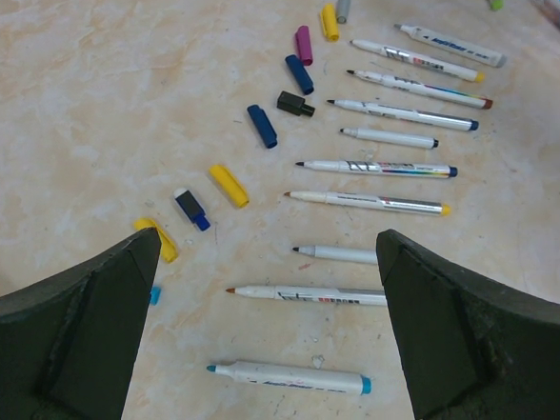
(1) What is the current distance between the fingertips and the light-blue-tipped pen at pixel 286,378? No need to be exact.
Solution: 0.15m
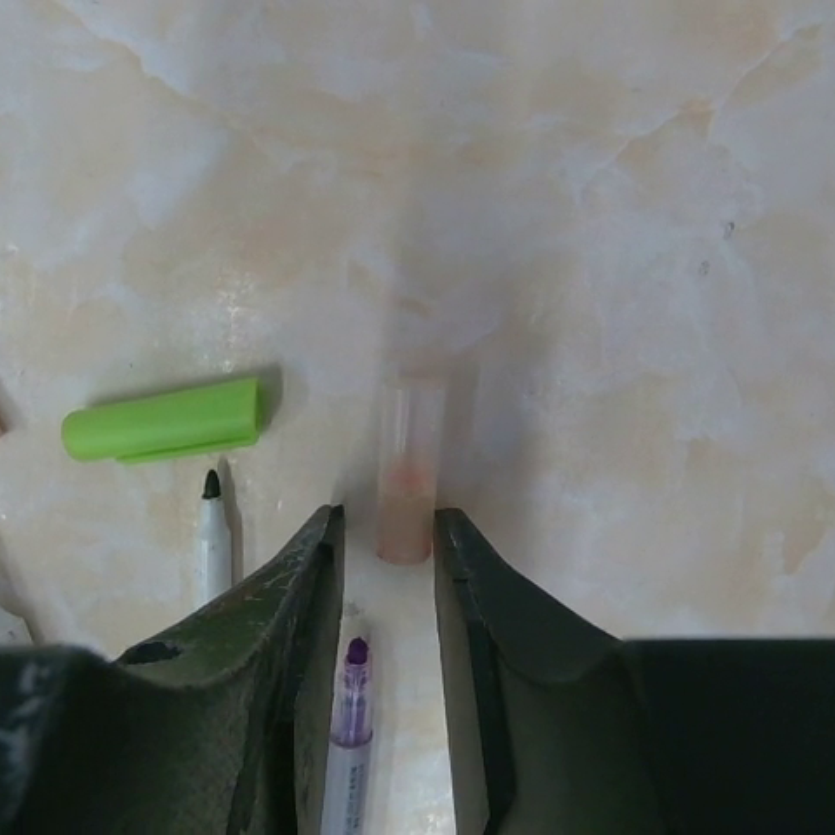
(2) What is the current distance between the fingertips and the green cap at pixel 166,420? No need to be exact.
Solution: 0.05m
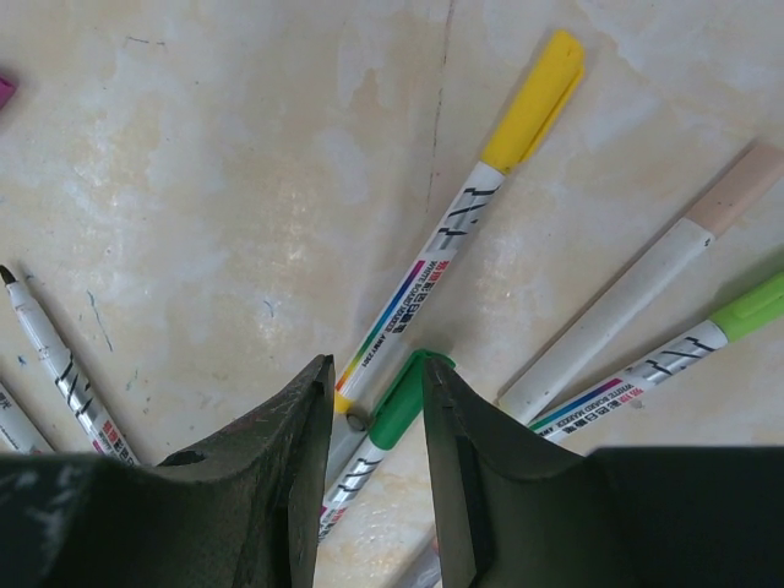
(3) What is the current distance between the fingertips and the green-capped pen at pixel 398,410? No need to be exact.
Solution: 0.03m
